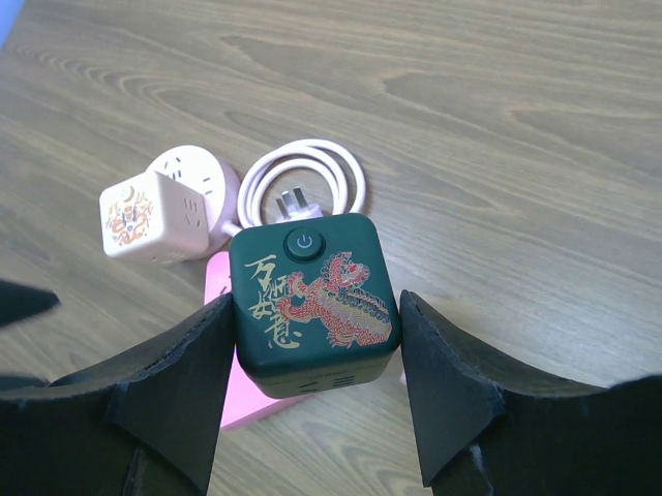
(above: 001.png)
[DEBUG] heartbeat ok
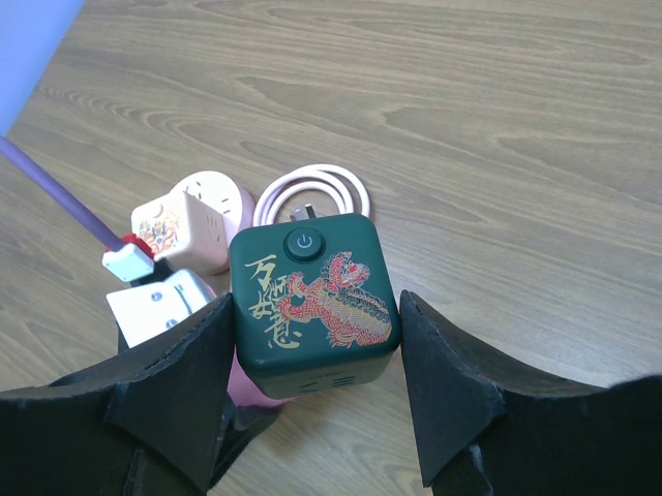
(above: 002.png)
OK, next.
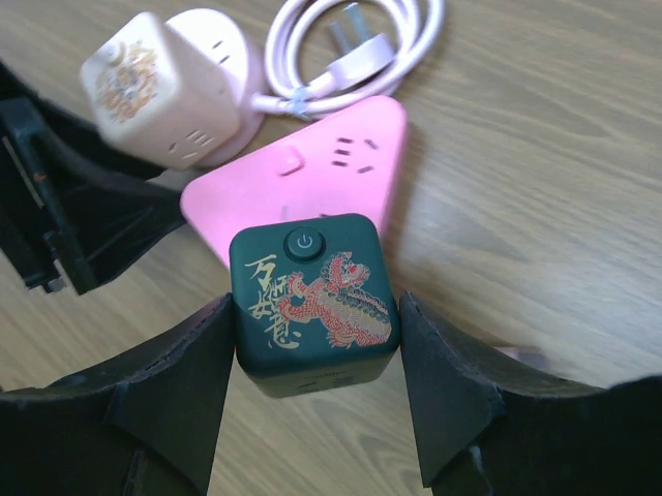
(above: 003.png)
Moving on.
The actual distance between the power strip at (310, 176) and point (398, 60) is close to 8.7 centimeters.
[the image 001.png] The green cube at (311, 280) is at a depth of 14.3 centimeters.
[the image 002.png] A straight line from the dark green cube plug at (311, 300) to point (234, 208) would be 26.4 centimeters long.
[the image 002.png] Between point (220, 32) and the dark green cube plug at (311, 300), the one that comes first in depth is the dark green cube plug at (311, 300).
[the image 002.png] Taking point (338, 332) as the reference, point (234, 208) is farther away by 24.7 centimeters.
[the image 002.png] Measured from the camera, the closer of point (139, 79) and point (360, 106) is point (360, 106).
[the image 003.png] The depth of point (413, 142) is 23.7 centimeters.
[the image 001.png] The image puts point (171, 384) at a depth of 8.9 centimeters.
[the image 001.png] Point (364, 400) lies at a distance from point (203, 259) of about 18.9 centimeters.
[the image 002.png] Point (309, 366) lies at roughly 13.4 centimeters from the camera.
